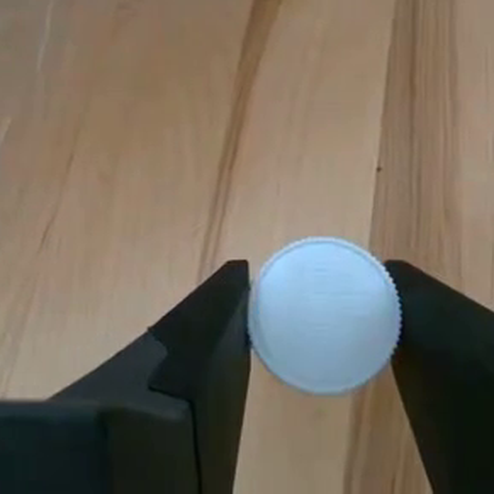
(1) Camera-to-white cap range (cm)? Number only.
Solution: 8.8
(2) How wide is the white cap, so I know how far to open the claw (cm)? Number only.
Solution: 2.4
